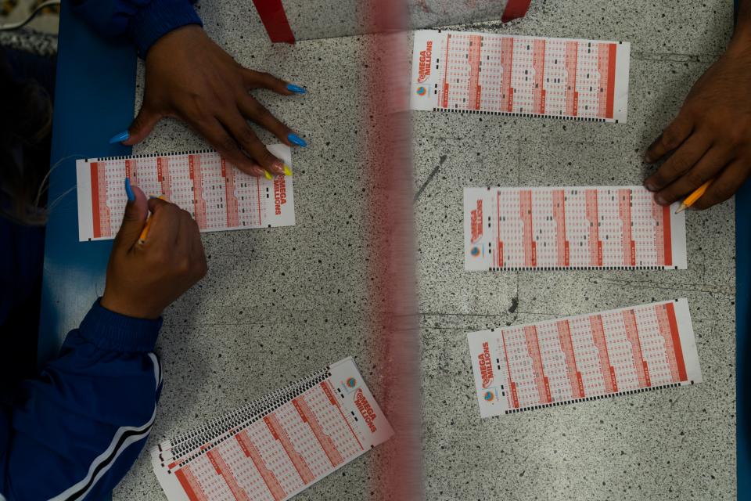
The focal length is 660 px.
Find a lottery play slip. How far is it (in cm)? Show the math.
Pixel: (584, 358)
Endpoints: (474, 374), (695, 341)
Size in pixels = sqrt((695 - 474)**2 + (374 - 341)**2) = 223 px
Physical size ~ 21.4 cm
Depth = focal length * physical size / size in pixels = 660 * 21.4 / 223 = 63.3 cm
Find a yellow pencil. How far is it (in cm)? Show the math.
Pixel: (147, 226)
Endpoints: (139, 243), (162, 195)
Size in pixels = sqrt((162 - 139)**2 + (243 - 195)**2) = 53 px
Physical size ~ 4.6 cm
Depth = focal length * physical size / size in pixels = 660 * 4.6 / 53 = 57.3 cm
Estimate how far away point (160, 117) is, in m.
0.64
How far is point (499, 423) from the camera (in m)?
0.63
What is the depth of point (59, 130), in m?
0.65
